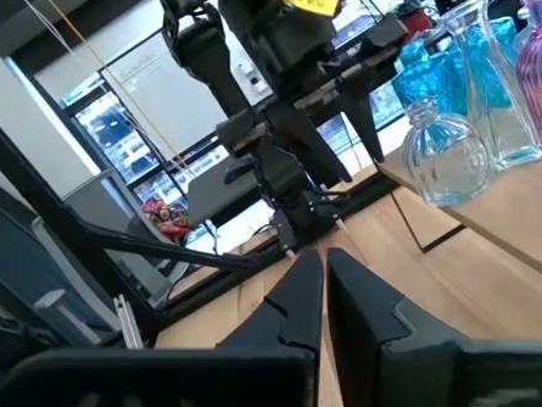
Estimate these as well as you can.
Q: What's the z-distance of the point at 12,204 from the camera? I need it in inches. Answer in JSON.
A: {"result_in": 125.9}
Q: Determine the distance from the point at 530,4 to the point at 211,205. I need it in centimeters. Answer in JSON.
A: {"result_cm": 99.0}
